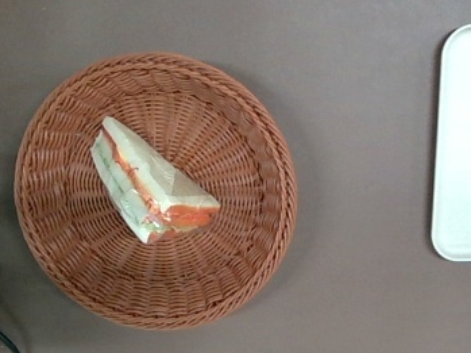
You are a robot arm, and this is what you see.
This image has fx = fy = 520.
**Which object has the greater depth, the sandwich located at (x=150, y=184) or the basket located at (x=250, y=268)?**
The basket

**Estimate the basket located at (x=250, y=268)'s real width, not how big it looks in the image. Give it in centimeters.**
About 29.1 centimeters

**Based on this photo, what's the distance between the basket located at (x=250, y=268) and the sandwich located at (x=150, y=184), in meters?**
About 0.158 meters

